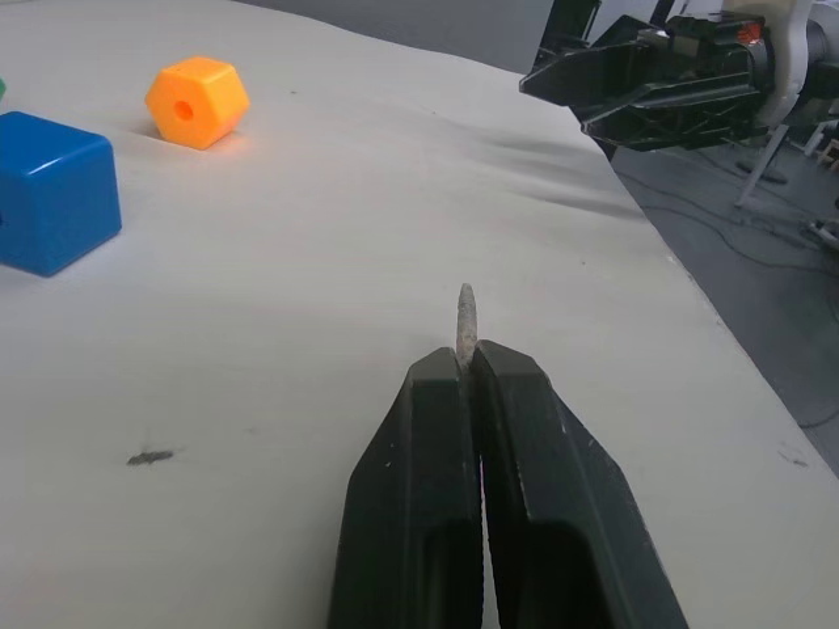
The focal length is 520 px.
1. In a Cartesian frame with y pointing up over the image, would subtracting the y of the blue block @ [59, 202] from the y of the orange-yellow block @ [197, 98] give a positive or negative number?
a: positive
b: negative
a: positive
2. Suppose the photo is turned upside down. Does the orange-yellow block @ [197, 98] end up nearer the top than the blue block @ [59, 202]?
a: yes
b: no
b: no
